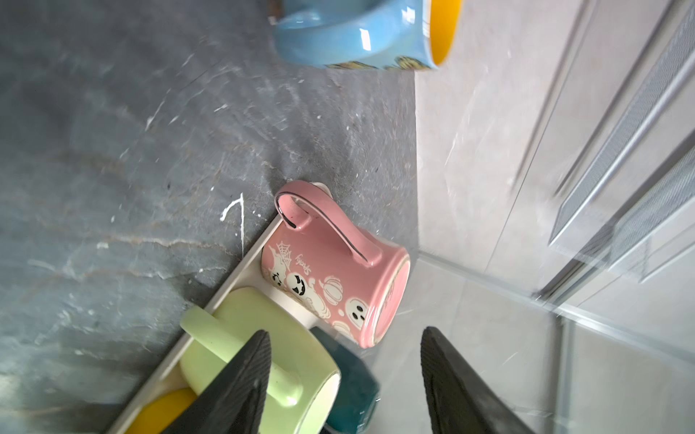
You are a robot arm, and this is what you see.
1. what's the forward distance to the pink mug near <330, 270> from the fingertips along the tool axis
89 mm
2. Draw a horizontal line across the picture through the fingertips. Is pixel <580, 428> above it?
no
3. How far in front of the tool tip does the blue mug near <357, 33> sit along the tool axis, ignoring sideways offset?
88 mm
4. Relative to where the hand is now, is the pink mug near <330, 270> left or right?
left
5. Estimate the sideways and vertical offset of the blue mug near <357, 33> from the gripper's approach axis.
right by 7 mm; up by 106 mm
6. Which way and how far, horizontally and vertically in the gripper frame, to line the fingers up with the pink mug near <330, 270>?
left by 12 mm; down by 41 mm
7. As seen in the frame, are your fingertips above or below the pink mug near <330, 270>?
below
